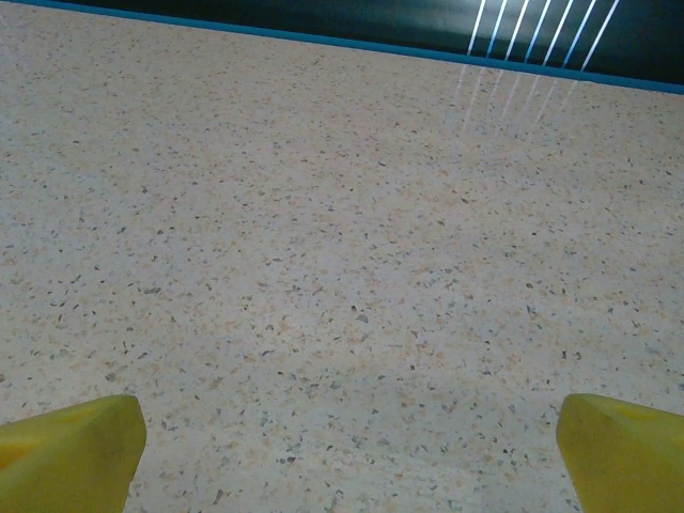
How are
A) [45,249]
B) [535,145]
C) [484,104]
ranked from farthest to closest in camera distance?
[484,104]
[535,145]
[45,249]

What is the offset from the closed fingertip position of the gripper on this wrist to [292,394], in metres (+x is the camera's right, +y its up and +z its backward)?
(-0.022, -0.020, -0.079)

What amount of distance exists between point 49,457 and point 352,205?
197mm

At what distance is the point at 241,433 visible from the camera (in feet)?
0.528

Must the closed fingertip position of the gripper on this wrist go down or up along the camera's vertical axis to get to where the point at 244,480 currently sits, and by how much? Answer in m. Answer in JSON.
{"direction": "down", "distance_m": 0.045}

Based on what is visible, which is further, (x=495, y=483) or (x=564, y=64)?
(x=564, y=64)

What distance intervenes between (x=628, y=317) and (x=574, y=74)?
0.923ft

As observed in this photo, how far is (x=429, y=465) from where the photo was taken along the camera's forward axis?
15.7 cm

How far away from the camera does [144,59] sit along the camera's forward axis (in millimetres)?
341

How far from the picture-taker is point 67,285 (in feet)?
0.650

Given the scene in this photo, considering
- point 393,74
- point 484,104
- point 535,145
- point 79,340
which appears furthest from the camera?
point 393,74

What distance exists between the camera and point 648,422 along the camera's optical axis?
7.4cm

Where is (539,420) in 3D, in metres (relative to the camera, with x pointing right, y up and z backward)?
(0.080, -0.066, -0.171)

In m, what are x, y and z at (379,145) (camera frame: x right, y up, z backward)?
(0.025, 0.078, -0.284)

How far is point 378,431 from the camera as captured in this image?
16.5cm

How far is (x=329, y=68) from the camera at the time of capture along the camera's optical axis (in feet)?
1.146

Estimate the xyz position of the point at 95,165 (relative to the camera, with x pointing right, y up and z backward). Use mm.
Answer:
(-152, 59, -254)

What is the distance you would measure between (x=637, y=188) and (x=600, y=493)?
0.258m

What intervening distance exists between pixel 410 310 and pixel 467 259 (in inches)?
1.90

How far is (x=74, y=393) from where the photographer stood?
16.6 cm

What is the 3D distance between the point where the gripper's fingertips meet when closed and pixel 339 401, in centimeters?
8.2

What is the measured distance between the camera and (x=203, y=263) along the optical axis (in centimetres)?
21.1

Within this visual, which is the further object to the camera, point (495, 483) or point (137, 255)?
point (137, 255)

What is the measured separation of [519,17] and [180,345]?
39.7cm

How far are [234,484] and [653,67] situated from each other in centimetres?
48.6

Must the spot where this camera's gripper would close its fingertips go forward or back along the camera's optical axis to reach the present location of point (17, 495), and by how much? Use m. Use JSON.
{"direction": "back", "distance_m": 0.032}
